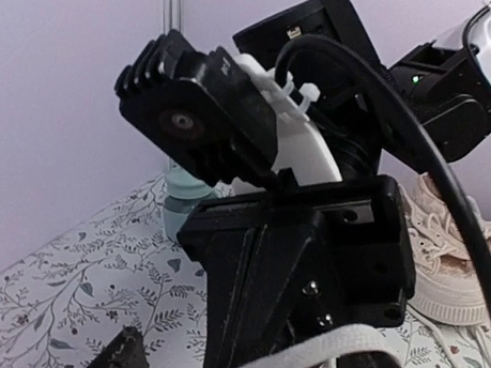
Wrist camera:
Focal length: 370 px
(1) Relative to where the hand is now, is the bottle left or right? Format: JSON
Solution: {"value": "left"}
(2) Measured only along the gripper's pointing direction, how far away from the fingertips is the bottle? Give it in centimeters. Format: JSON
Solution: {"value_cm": 34.9}
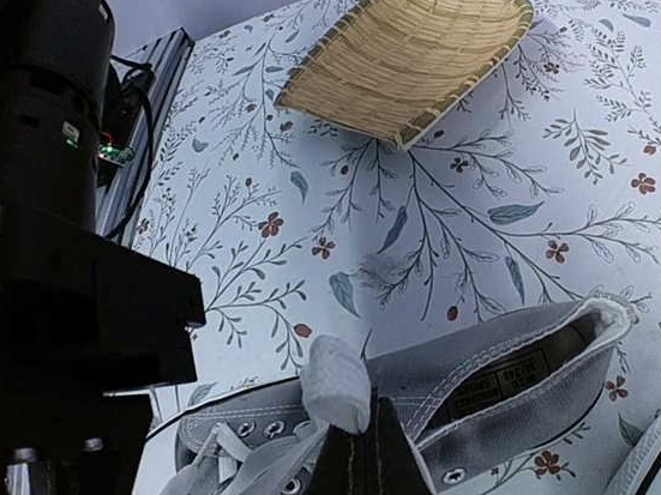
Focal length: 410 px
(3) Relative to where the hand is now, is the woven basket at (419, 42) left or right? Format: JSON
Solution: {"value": "right"}
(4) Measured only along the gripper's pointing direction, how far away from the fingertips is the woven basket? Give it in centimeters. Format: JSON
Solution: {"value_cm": 31.3}
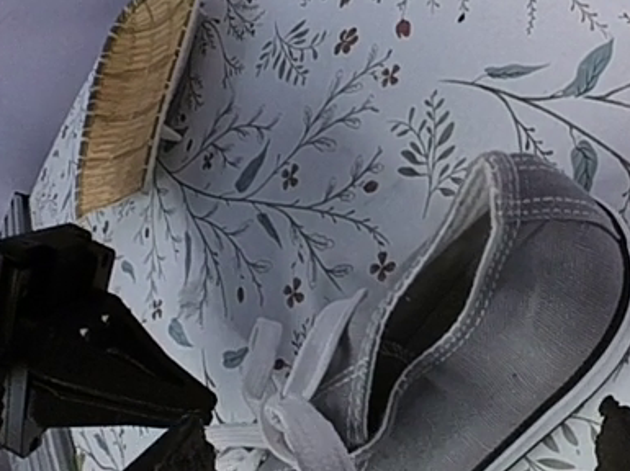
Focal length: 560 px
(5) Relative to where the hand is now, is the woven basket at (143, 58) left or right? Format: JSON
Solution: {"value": "left"}
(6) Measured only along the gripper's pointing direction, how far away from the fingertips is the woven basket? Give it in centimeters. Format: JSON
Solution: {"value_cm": 38.7}
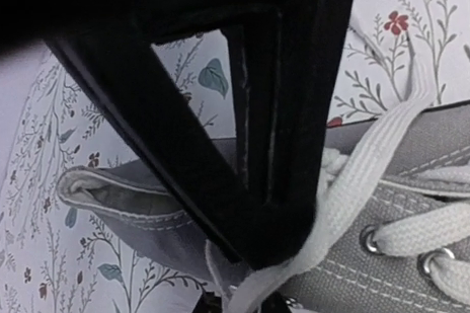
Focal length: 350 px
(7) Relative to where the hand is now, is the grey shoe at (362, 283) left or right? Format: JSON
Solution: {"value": "right"}
